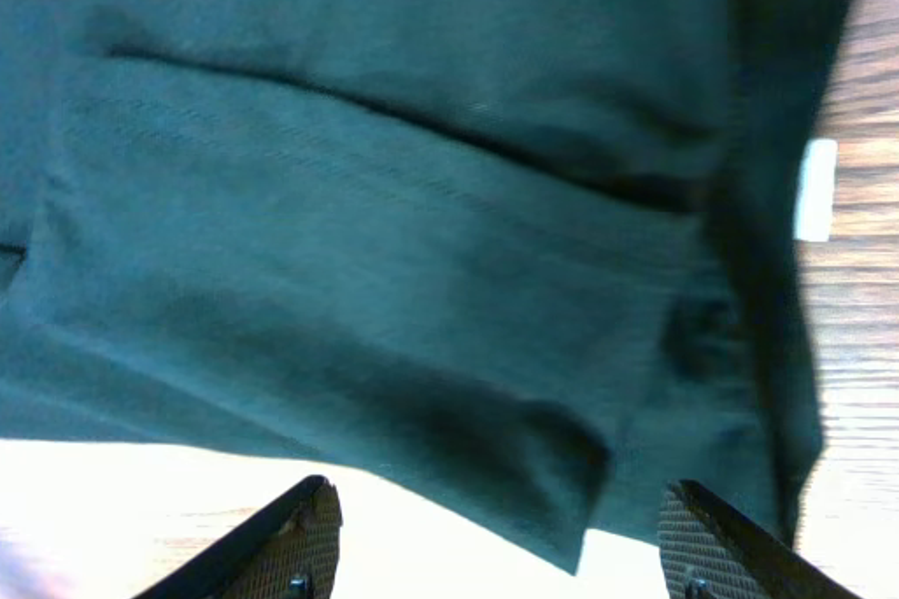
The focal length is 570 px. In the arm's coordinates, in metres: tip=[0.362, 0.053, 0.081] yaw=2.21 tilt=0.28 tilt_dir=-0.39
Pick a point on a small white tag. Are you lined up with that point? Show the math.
Small white tag: pixel (821, 160)
Spot straight below the gripper: (566, 278)
Offset right in the image ~ 0.058 m
Offset up in the image ~ 0.036 m
Image right, in the arm's axes = (cos(yaw), sin(yaw)) = (cos(2.21), sin(2.21)) = (-0.597, 0.803)
Image up, in the arm's axes = (-sin(yaw), cos(yaw)) = (-0.803, -0.597)
Move = offset right * image right + offset up * image up = 0.058 * (-0.597, 0.803) + 0.036 * (-0.803, -0.597) = (-0.064, 0.025) m
Target = tip + move = (0.362, 0.053) + (-0.064, 0.025) = (0.298, 0.078) m
Length of the move = sqrt((-0.064)**2 + 0.025**2) = 0.069 m
Lined up (within 0.02 m)? 0.069 >= 0.02, so no
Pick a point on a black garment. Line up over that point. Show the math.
Black garment: pixel (365, 226)
Spot straight below the gripper: (566, 278)
Offset right in the image ~ -0.060 m
Offset up in the image ~ 0.008 m
Image right, in the arm's axes = (cos(yaw), sin(yaw)) = (cos(2.21), sin(2.21)) = (-0.597, 0.803)
Image up, in the arm's axes = (-sin(yaw), cos(yaw)) = (-0.803, -0.597)
Move = offset right * image right + offset up * image up = -0.060 * (-0.597, 0.803) + 0.008 * (-0.803, -0.597) = (0.029, -0.053) m
Target = tip + move = (0.362, 0.053) + (0.029, -0.053) = (0.391, 0.000) m
Length of the move = sqrt(0.029**2 + (-0.053)**2) = 0.060 m
Lined up before moving (within 0.02 m)? 0.060 >= 0.02, so no
